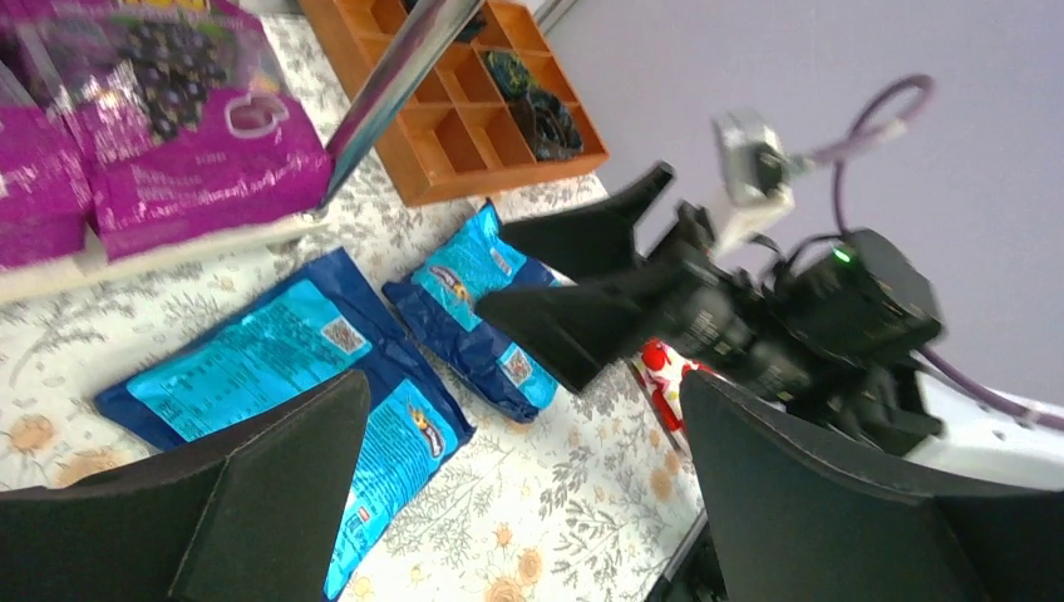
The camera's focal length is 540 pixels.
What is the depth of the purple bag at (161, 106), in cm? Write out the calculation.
True span ≈ 12.6 cm
Opposite edges: (78, 144), (273, 56)
Span in pixels = √((273 − 78)² + (144 − 56)²) = 214 px
Distance = focal length × true span ÷ span in pixels = 540 × 12.6 ÷ 214 = 31.8 cm
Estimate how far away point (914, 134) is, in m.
0.642
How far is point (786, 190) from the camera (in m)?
0.271
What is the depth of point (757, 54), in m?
0.712
